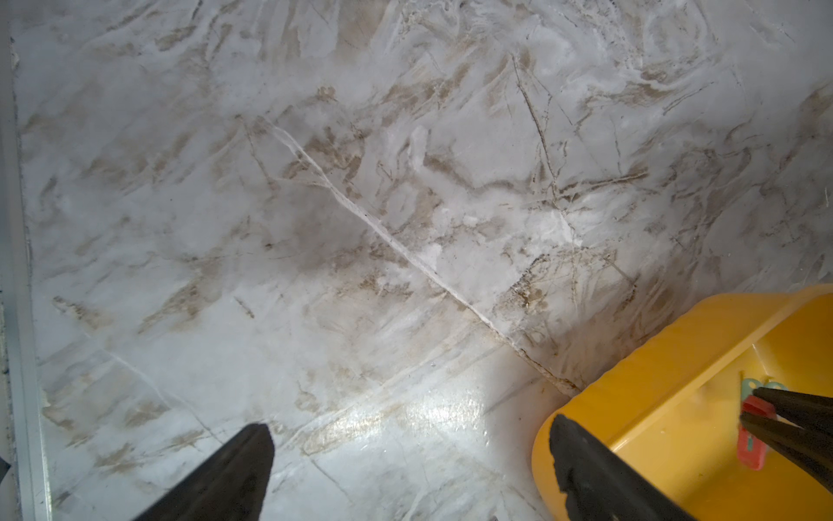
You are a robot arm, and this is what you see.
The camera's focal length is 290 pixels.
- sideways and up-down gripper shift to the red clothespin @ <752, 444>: right: 0.230 metres / down: 0.099 metres
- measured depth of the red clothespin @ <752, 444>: 0.197 metres
